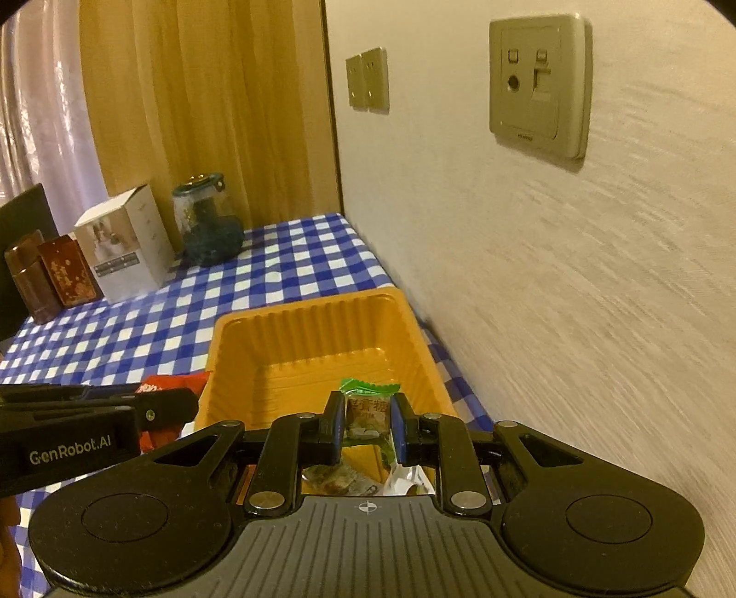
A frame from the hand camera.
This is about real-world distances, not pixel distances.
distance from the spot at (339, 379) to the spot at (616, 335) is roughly 28.0 cm
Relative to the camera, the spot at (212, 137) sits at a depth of 55.9 cm.
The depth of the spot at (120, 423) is 9.0 cm.
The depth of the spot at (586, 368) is 18.0 cm.
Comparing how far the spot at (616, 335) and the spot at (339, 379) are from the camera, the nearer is the spot at (616, 335).
